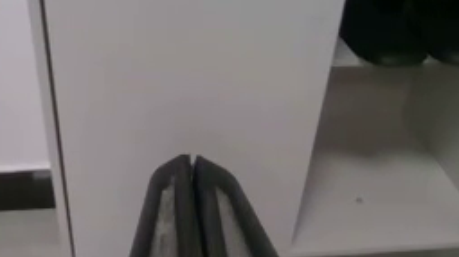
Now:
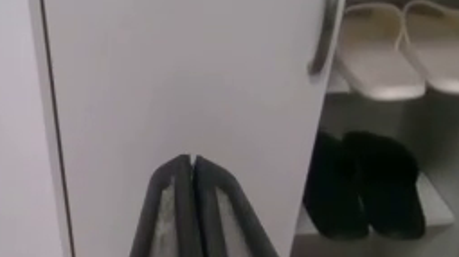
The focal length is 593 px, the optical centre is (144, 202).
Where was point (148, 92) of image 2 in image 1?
out of view
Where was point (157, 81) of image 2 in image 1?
out of view
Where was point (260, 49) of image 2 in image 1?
out of view
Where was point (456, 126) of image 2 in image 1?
out of view
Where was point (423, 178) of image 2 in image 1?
out of view
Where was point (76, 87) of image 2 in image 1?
out of view
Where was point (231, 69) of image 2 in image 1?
out of view
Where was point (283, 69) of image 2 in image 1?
out of view
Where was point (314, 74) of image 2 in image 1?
out of view
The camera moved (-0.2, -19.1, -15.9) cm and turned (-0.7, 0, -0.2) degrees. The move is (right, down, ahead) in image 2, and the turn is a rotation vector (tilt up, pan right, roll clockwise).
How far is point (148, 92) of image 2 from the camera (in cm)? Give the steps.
Match in image 1: out of view, so can't triangulate
Depth ≈ 52.3 cm
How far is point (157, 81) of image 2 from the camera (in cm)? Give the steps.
Match in image 1: out of view, so can't triangulate
Depth ≈ 51.7 cm
